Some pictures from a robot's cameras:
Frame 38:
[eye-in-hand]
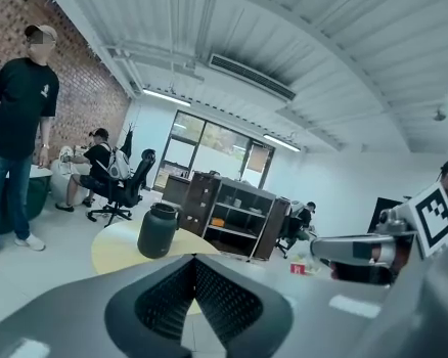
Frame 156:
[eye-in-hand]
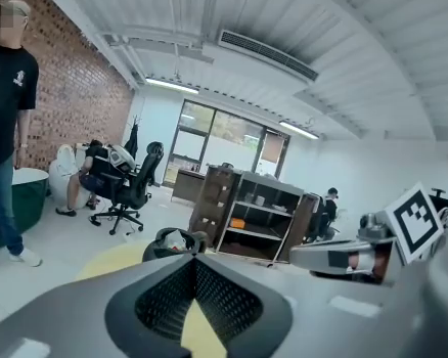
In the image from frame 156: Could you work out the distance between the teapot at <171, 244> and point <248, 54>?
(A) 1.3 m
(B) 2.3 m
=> B
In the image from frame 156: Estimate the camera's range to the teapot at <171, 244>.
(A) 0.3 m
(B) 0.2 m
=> A
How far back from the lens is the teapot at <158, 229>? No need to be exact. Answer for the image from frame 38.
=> 0.5 m
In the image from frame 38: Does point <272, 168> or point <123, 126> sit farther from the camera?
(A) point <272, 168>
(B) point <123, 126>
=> A
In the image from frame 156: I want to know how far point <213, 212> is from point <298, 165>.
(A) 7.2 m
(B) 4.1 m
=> B
